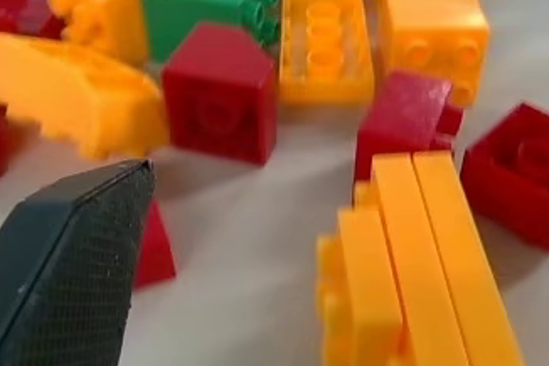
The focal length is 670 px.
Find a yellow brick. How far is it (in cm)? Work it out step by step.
Position in the image: (325, 59)
Edges: (280, 46), (369, 46)
Apparent size = 369 - 280 = 89 px
Actual size ≈ 3.2 cm
Distance from the camera = focal length * actual size / apparent size = 670 * 3.2 / 89 = 24.1 cm
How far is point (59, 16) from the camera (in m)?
0.234
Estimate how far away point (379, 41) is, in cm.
25.3
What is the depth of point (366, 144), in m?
0.185
